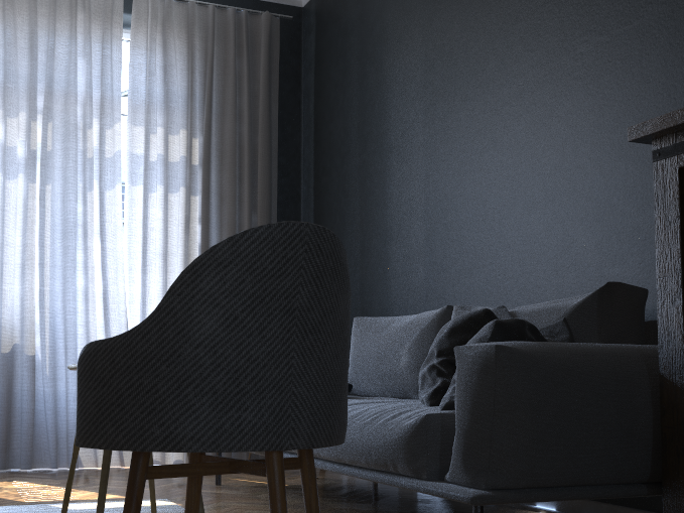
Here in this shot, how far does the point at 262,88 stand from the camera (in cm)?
556

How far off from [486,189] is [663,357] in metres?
1.66

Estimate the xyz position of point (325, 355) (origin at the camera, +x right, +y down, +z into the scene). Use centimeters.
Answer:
(-3, 21, 186)

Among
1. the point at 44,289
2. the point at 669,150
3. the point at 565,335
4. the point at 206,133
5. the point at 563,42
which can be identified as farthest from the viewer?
the point at 206,133

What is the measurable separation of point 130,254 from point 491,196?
7.39 ft

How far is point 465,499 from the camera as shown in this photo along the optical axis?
2.19 m

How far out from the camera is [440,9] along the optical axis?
4338mm

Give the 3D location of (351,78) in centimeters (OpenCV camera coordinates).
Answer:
(5, -103, 522)

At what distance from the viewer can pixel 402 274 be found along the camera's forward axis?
4520 millimetres

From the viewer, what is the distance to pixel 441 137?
4.26 m

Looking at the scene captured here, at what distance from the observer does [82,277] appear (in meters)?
4.96

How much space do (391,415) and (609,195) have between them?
45.4 inches

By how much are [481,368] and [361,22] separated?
10.9 ft

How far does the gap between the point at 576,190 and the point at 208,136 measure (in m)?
2.66

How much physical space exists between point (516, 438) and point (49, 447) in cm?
328

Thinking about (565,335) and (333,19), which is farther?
(333,19)

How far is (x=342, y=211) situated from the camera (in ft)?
17.2

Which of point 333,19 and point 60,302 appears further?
point 333,19

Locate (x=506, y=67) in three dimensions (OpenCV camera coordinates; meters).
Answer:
(0.68, -0.79, 3.81)

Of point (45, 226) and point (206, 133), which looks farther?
point (206, 133)

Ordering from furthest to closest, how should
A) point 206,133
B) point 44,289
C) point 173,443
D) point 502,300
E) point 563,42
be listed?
point 206,133, point 44,289, point 502,300, point 563,42, point 173,443

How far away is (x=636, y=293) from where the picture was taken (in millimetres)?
2772

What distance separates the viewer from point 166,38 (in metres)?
5.34
